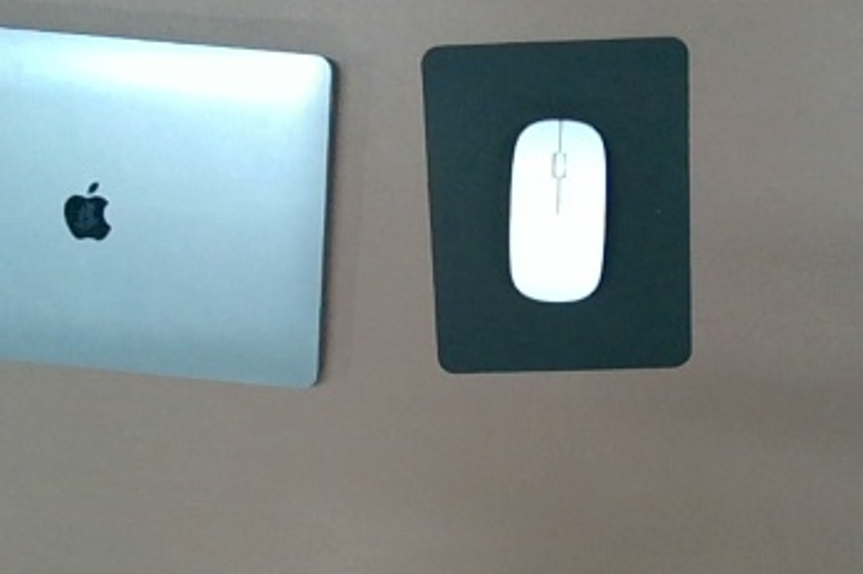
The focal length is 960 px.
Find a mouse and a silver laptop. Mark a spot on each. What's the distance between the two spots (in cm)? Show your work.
Mouse: pixel (560, 157), depth ≈ 58.3 cm
Silver laptop: pixel (102, 201), depth ≈ 60.2 cm
Offset in the image plane ≈ 28.9 cm
Depth offset = 60.2 − 58.3 = 1.9 cm
Total distance = √(offset in the image plane² + depth offset²) = √(28.9² + 1.9²) = 29.0 cm
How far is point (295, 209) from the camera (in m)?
0.601
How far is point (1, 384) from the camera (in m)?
0.634
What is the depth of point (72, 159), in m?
0.598
